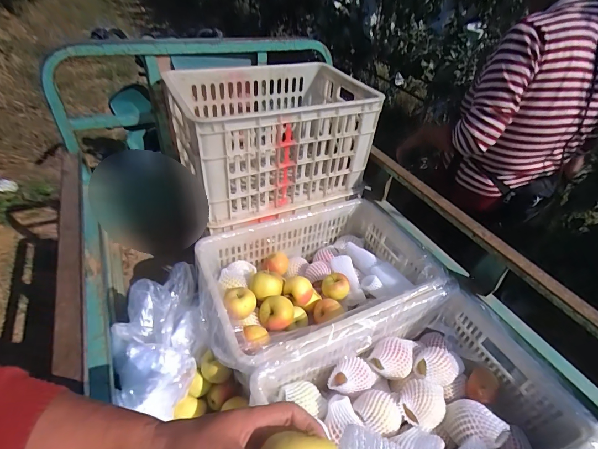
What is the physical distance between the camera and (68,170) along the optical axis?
809 millimetres

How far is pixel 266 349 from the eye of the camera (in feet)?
1.987

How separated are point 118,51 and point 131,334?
0.707 m

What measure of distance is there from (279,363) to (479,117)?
77.1 cm

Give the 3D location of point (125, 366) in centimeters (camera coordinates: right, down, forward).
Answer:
(-34.1, 27.9, 64.7)

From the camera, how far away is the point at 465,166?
0.991 m

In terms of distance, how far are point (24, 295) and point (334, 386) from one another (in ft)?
5.065

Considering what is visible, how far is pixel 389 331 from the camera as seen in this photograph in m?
0.740

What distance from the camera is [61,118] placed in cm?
86.5

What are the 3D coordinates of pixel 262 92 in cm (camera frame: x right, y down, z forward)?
(-11.3, -41.0, 102.2)

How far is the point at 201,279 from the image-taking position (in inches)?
28.30

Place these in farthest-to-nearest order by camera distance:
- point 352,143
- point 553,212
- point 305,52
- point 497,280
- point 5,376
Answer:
point 553,212
point 305,52
point 352,143
point 497,280
point 5,376

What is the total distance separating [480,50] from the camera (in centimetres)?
176.7

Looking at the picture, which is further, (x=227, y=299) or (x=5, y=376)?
(x=227, y=299)

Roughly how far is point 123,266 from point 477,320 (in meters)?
1.047

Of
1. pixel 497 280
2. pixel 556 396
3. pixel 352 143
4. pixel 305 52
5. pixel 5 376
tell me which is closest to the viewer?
pixel 5 376

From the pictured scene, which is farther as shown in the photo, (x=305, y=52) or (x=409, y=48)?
(x=409, y=48)

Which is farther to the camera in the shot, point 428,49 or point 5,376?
point 428,49

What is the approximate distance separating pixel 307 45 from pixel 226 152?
513 mm

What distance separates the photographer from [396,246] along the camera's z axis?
914 millimetres

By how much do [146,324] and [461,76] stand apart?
6.433 feet

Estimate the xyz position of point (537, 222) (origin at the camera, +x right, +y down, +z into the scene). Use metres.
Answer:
(1.282, -0.010, 1.767)

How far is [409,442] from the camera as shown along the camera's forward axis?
0.584m
